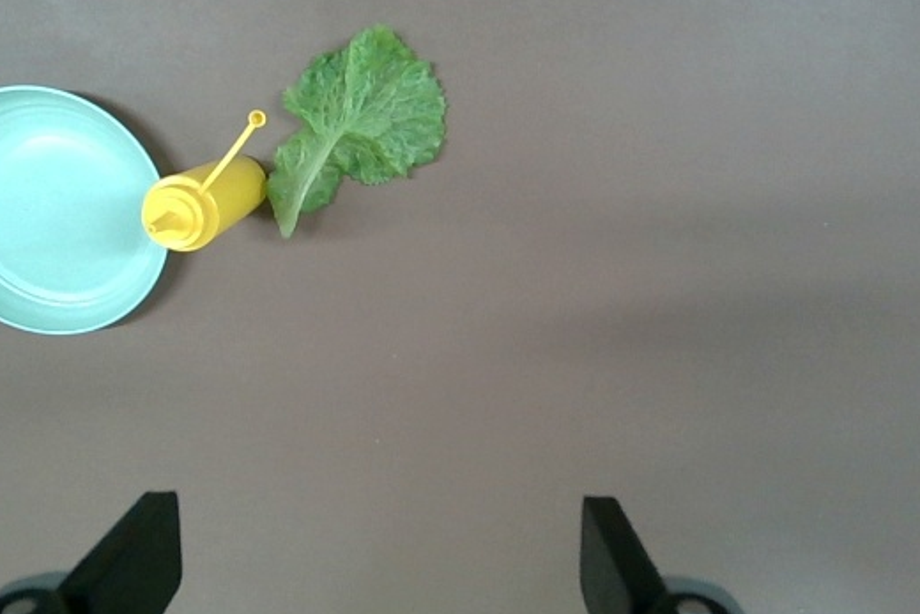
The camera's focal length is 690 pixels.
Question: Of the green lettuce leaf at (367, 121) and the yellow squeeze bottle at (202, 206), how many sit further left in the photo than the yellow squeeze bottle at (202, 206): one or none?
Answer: none

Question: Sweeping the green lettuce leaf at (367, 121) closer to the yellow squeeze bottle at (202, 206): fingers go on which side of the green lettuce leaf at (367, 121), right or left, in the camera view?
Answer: right

